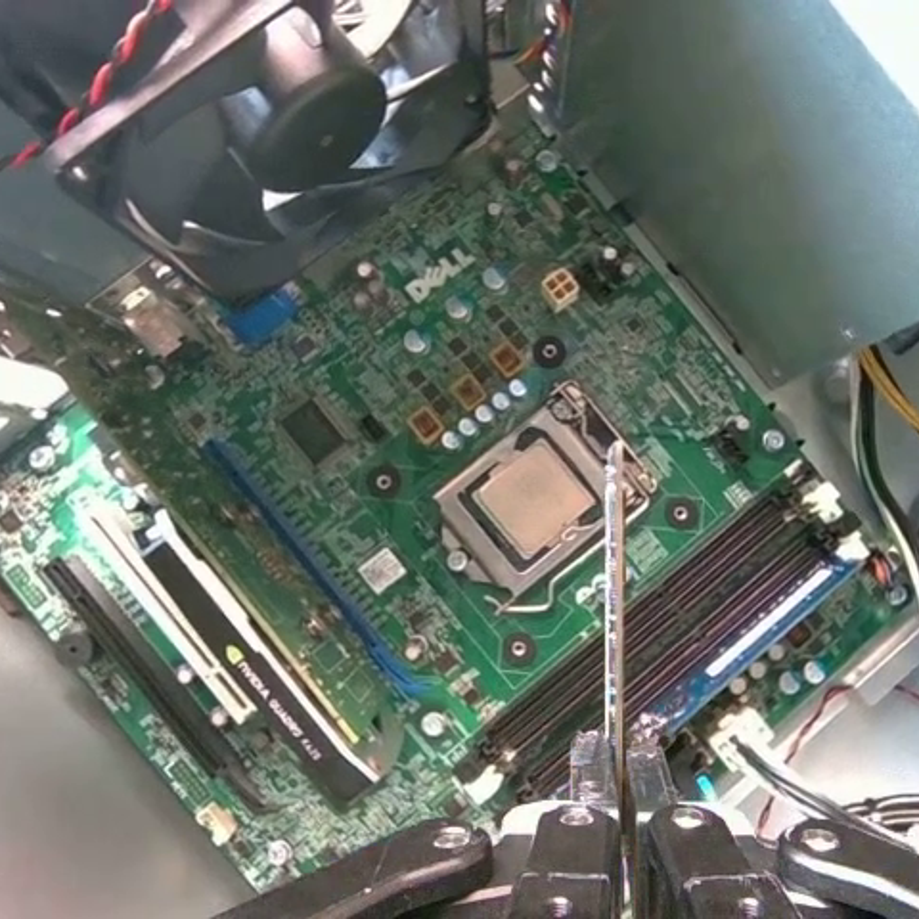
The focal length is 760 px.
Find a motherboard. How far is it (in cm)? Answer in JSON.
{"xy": [307, 535], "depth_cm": 26.6}
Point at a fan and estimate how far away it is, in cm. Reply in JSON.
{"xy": [276, 129], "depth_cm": 16.1}
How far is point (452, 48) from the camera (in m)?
0.193
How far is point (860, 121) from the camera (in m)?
0.156
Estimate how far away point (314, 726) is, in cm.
19.3
